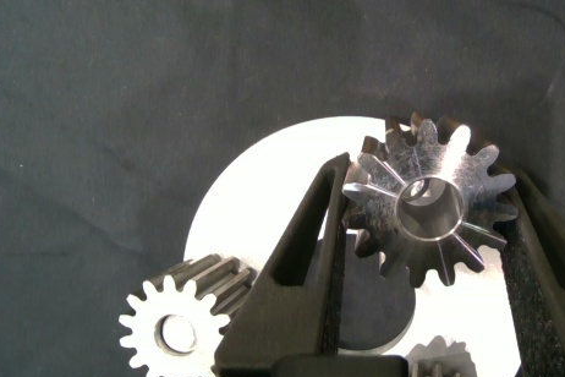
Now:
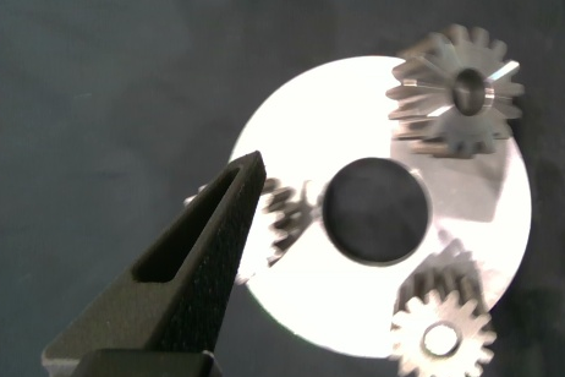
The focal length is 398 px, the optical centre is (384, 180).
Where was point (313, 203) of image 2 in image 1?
hidden
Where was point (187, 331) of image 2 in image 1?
on the gripper
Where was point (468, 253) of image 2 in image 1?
[462, 344]
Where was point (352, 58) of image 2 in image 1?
[317, 116]
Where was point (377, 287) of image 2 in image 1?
out of view
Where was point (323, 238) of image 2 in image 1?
hidden
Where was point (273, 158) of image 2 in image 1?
[231, 235]
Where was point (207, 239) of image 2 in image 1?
on the gripper
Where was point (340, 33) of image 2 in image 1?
[302, 88]
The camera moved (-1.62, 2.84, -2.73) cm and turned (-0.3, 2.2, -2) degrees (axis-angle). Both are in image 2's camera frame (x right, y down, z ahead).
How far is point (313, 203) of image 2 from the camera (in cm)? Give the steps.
Match in image 1: hidden, so can't triangulate
Estimated depth ≈ 18.1 cm
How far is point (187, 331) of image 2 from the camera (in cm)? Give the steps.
Match in image 1: it moves with the camera, so can't triangulate
Estimated depth ≈ 7.6 cm
